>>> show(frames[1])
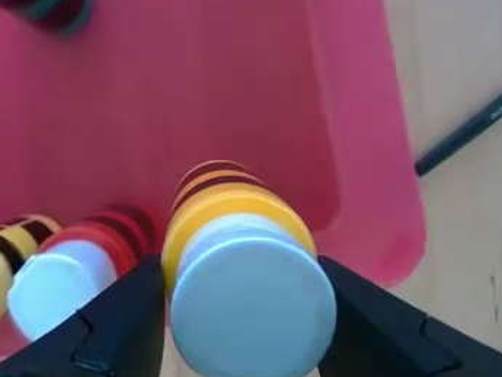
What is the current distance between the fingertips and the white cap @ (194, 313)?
1.4 in.
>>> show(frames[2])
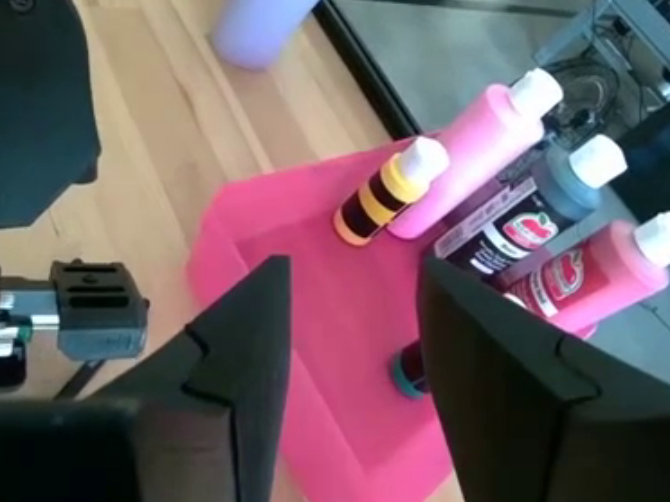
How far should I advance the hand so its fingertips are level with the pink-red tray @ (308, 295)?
9.7 in.
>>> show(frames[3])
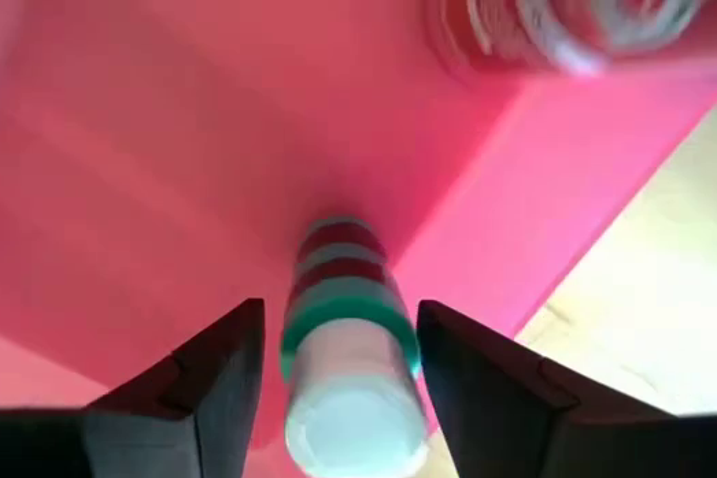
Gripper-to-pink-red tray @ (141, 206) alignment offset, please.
Left by 2.9 in, then up by 0.3 in.
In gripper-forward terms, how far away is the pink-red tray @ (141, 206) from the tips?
2.8 in.
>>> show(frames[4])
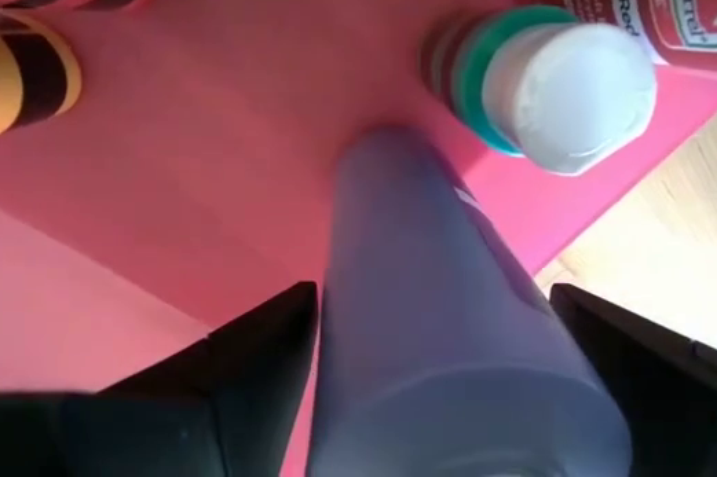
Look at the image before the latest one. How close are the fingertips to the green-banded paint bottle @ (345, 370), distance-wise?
1.3 in.
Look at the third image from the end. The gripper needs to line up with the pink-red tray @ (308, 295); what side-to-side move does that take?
Left by 0.4 in.
